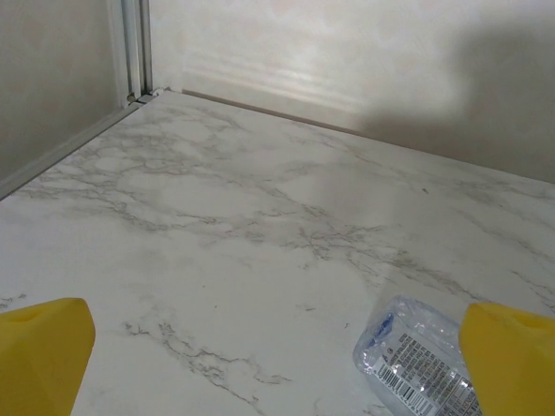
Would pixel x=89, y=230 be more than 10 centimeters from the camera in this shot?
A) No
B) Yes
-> B)
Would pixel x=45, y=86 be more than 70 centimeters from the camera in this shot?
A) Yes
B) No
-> B)
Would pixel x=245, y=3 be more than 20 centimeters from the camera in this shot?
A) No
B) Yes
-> B)
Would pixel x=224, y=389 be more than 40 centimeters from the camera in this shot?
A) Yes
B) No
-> B)
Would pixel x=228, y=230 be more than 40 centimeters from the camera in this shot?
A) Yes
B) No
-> B)
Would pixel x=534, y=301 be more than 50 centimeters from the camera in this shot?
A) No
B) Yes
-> A)
